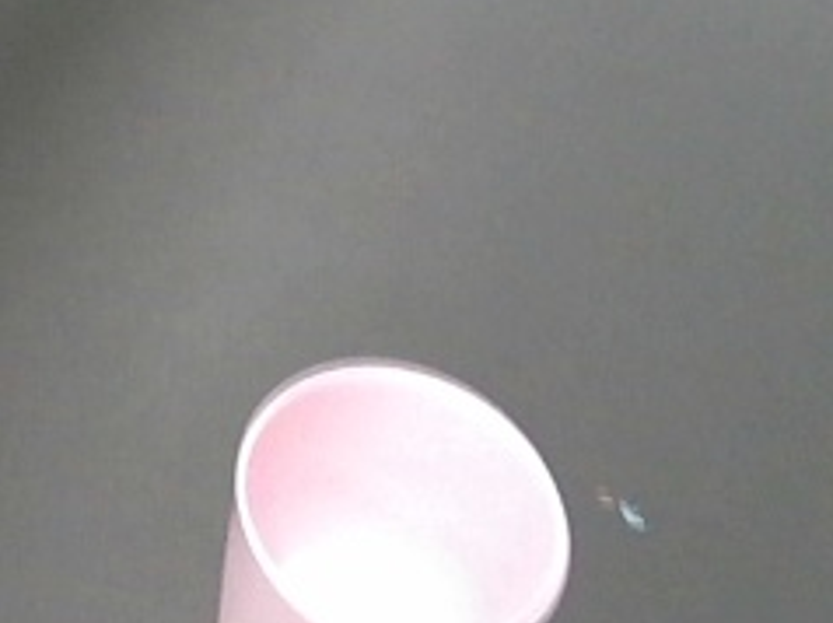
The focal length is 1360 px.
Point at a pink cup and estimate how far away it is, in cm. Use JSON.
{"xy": [397, 533], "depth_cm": 34.8}
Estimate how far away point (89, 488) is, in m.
0.39
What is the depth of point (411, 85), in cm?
52.2
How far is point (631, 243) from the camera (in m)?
0.49
